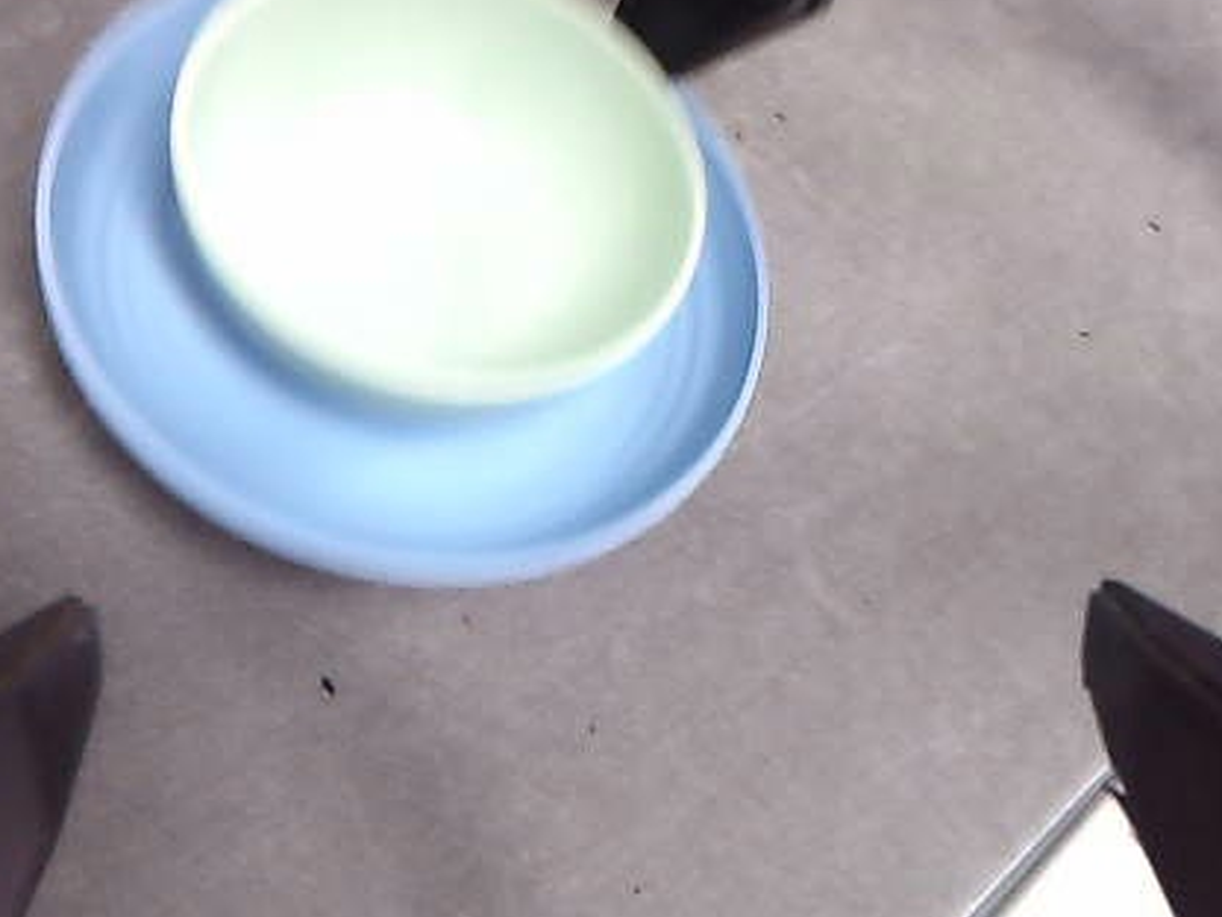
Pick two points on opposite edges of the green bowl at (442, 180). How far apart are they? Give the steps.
Real size ≈ 15.4 cm
Edges: (176, 86), (695, 259)
Size in the image = √((695 − 176)² + (259 − 86)²) = 547 px
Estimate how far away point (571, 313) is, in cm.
40.2
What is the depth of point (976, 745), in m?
0.399
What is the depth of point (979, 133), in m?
0.571
